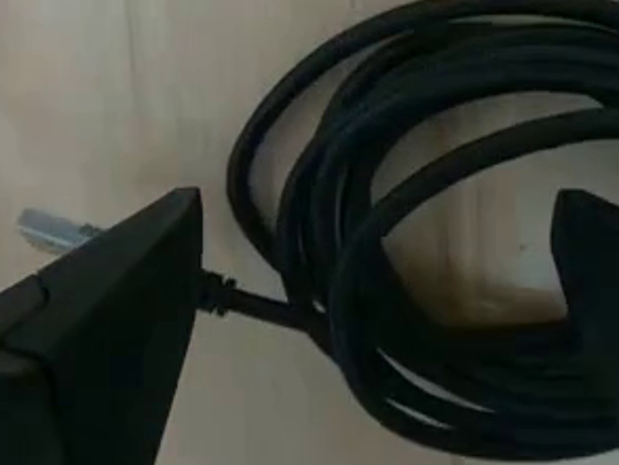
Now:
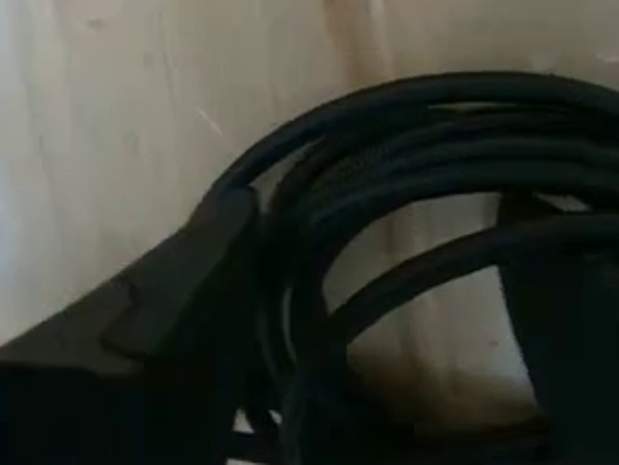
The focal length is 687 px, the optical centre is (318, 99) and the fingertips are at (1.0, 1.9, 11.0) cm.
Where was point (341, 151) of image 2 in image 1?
[406, 53]
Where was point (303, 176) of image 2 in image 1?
[369, 73]
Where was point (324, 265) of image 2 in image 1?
[375, 160]
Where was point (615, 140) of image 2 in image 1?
out of view
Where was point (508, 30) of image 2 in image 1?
out of view
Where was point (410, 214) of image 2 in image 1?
[464, 108]
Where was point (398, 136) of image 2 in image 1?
[458, 43]
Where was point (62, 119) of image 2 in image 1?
[153, 7]
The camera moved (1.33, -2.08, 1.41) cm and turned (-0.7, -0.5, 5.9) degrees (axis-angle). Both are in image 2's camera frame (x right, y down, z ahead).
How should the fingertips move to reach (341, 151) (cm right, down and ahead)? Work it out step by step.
Same point in image 1: (406, 53)
Lens distortion: small
With the camera's turn undone = (406, 53) rotated by (0.7, 0.5, -5.9) degrees = (407, 35)
Shift in y = 35 − 151 = -116 px
Pixels from centre = 35 − 99 = -64 px
Depth = (focal length × move down − pixels from centre × move ahead) ÷ shift = (687 × (-2.08) − (-64) × 1.41) ÷ (-116) = (-1428.96 − (-90.24)) ÷ (-116) = -1338.72 ÷ (-116) = 11.5 cm
Right of the camera = (x − centre x) × depth ÷ focal length = (341 − 318) × 11.5 ÷ 687 = 0.4 cm
Down from the camera = (y − centre y) × depth ÷ focal length = (151 − 99) × 11.5 ÷ 687 = 0.9 cm
From the fingertips = (right, down, depth) − fingertips = (0.4, 0.9, 11.5) − (1.0, 1.9, 11.0) = (-0.6, -1.0, 0.5) cm
Between the fingers? maybe
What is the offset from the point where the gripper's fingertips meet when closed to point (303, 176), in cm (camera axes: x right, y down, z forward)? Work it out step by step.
Same point in image 1: (369, 73)
Lens distortion: small
With the camera's turn undone = (369, 73) rotated by (0.7, 0.5, -5.9) degrees = (372, 59)
Shift in y = 59 − 176 = -117 px
Pixels from centre = 59 − 99 = -40 px
Depth = (focal length × move down − pixels from centre × move ahead) ÷ shift = (687 × (-2.08) − (-40) × 1.41) ÷ (-117) = (-1428.96 − (-56.4)) ÷ (-117) = -1372.56 ÷ (-117) = 11.7 cm
Right of the camera = (x − centre x) × depth ÷ focal length = (303 − 318) × 11.7 ÷ 687 = -0.3 cm
Down from the camera = (y − centre y) × depth ÷ focal length = (176 − 99) × 11.7 ÷ 687 = 1.3 cm
From the fingertips = (right, down, depth) − fingertips = (-0.3, 1.3, 11.7) − (1.0, 1.9, 11.0) = (-1.3, -0.6, 0.7) cm
Between the fingers? maybe
